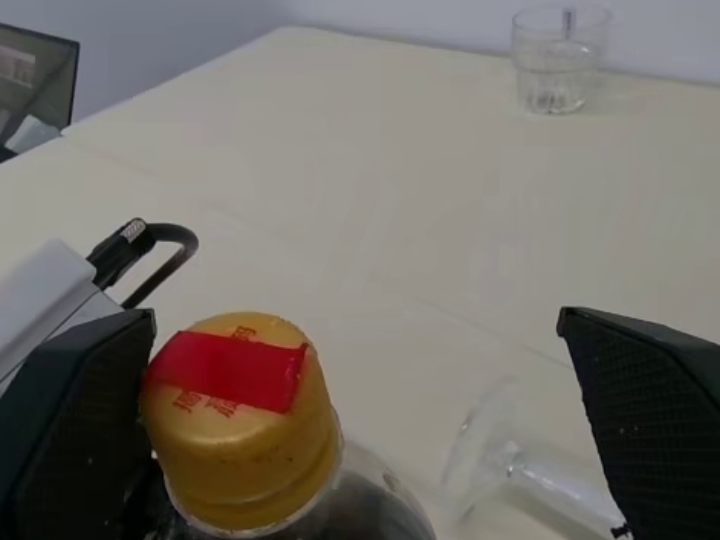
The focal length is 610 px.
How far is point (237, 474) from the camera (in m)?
0.09
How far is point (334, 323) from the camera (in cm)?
38.3
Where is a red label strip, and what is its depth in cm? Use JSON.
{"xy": [234, 369], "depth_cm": 9.3}
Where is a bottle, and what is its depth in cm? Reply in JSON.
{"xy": [295, 537], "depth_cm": 9.9}
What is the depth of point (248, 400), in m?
0.09
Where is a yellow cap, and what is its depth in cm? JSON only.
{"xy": [245, 467], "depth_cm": 8.4}
